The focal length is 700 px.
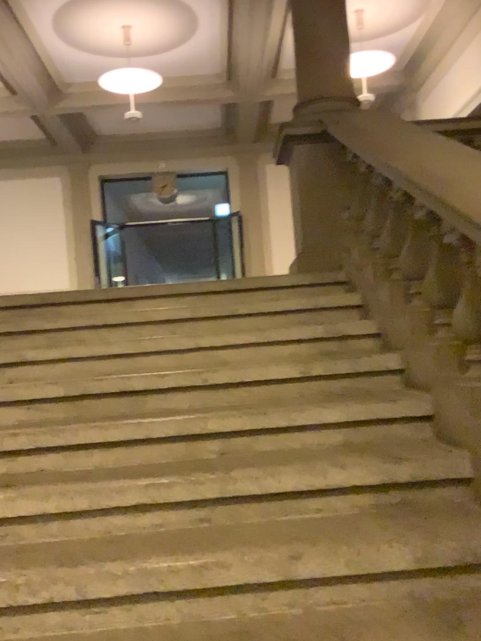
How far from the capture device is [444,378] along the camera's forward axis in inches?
95.6

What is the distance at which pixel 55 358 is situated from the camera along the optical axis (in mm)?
3066

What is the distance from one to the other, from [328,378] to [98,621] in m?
1.37

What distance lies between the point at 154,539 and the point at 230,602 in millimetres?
276

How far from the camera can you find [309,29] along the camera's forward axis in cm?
433

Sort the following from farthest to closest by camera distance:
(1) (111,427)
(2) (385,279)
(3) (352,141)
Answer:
(3) (352,141) > (2) (385,279) > (1) (111,427)

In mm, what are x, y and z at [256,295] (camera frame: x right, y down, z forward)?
(82, -126, 3600)

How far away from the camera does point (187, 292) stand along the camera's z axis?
3645 mm

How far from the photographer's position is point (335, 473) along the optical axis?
2151 millimetres

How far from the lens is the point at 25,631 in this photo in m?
1.68

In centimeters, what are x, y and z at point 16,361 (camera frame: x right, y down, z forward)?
(-99, 18, 307)

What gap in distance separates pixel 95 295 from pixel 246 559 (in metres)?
2.32

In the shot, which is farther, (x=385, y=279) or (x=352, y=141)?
(x=352, y=141)

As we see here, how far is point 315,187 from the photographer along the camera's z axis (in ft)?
13.5

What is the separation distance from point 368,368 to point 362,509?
2.94 ft

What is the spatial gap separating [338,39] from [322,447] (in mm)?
3078

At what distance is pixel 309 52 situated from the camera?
4353 mm

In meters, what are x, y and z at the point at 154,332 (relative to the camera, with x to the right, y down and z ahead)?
(-0.40, 0.05, 3.22)

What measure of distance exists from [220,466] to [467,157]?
4.68 ft

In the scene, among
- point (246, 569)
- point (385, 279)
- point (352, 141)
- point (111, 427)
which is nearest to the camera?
point (246, 569)

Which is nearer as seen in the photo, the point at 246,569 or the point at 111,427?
the point at 246,569

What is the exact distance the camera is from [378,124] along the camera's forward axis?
3388 millimetres
